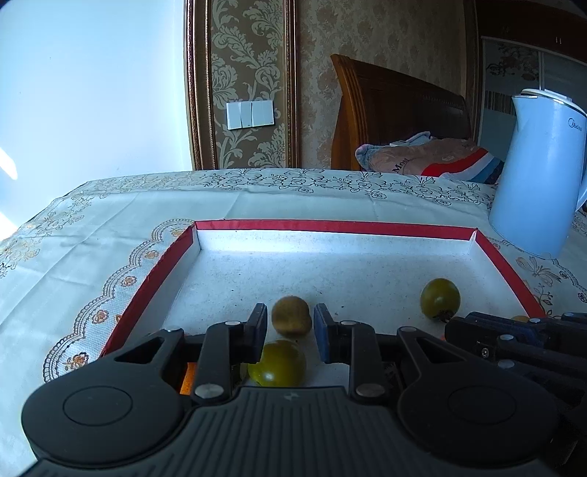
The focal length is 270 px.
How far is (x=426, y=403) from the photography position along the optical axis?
5.1cm

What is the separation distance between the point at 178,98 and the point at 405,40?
1.42m

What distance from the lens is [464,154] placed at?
4.208 ft

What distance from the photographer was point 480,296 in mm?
216

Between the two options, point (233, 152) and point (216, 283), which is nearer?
point (216, 283)

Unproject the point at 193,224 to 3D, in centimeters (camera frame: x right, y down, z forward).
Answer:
(-9.9, -2.0, 26.9)

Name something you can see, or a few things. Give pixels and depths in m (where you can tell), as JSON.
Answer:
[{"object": "green fruit", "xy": [277, 368], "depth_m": 0.143}, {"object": "red-walled tray", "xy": [330, 226], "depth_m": 0.273}, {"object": "brown kiwi-like fruit", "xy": [291, 316], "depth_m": 0.174}, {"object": "light blue kettle", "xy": [541, 172]}]

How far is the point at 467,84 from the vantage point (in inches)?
75.55

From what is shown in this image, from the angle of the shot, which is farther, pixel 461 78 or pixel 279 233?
pixel 461 78

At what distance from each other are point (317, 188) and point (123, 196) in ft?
1.20

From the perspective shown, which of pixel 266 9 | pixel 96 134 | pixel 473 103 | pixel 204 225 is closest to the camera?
pixel 204 225

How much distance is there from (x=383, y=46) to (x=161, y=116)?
1207 mm

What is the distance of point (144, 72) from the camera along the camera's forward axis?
608 millimetres

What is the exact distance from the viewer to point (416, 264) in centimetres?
25.9

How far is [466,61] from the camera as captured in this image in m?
1.77

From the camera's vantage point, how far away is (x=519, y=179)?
0.917 ft

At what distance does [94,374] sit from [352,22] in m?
1.45

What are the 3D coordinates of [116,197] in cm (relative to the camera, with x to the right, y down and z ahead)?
(-33.8, -9.0, 45.0)
